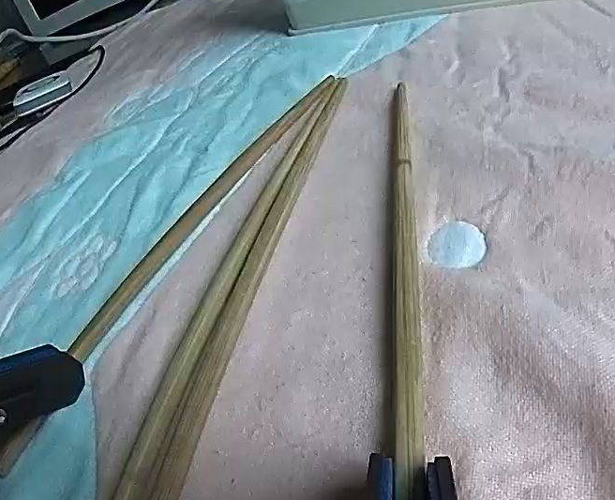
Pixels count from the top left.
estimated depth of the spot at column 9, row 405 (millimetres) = 159
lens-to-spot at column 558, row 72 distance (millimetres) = 232
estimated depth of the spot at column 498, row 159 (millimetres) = 199
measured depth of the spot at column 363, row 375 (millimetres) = 152
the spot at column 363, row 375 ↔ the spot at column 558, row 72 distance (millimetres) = 169
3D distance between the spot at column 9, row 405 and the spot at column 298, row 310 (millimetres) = 98
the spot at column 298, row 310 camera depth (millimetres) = 180
